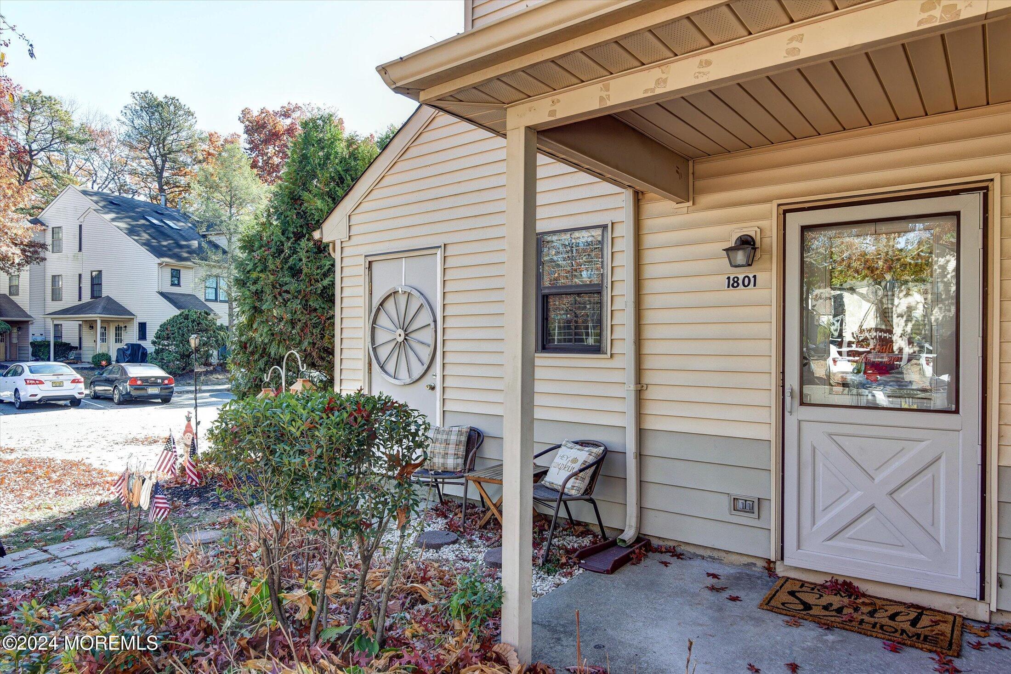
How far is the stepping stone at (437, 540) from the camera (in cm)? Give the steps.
Opposite edges: (416, 539), (458, 539)
Actual size ≈ 30.5 cm
Size in pixels = 458 - 416 = 42 px
Focal length ≈ 580 px
Depth = focal length * actual size / size in pixels = 580 * 30.5 / 42 = 421.2 cm
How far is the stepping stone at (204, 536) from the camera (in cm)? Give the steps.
Opposite edges: (180, 539), (223, 534)
Actual size ≈ 31.5 cm
Size in pixels = sqrt((223 - 180)^2 + (539 - 534)^2) = 43 px
Depth = focal length * actual size / size in pixels = 580 * 31.5 / 43 = 424.9 cm
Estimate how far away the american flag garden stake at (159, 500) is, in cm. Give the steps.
Opposite edges: (157, 483), (151, 523)
Actual size ≈ 29.5 cm
Size in pixels = sqrt((157 - 151)^2 + (523 - 483)^2) = 40 px
Depth = focal length * actual size / size in pixels = 580 * 29.5 / 40 = 427.8 cm
